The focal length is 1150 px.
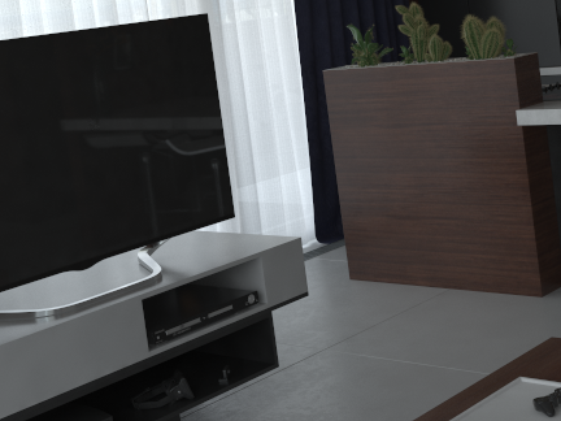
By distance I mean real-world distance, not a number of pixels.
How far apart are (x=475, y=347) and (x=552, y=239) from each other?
749mm

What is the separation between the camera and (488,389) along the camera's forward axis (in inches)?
108

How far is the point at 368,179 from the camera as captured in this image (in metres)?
5.09

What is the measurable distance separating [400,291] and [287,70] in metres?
1.57

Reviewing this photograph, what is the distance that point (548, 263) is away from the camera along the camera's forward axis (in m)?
4.60

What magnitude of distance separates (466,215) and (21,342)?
214cm

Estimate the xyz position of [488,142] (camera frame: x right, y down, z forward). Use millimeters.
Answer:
(839, -270, 4580)

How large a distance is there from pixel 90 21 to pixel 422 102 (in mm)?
1527

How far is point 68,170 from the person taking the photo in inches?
138

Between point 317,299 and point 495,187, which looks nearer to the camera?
point 495,187

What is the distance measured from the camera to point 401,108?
4.86m

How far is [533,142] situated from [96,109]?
5.97ft

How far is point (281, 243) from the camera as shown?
3874 millimetres

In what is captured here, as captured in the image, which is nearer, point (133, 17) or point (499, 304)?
point (499, 304)

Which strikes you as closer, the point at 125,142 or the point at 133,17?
the point at 125,142

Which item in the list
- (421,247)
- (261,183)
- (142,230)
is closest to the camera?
(142,230)

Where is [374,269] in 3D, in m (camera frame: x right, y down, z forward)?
(0.42, 0.26, 5.19)

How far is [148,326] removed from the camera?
11.7 feet

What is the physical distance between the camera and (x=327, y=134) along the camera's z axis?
6169mm

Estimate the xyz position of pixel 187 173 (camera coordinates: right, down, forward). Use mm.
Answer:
(-303, -125, 3838)

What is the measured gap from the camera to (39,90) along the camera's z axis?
3432 mm

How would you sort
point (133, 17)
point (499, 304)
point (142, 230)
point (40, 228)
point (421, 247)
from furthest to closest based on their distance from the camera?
point (133, 17) → point (421, 247) → point (499, 304) → point (142, 230) → point (40, 228)

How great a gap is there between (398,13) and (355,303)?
7.40 feet
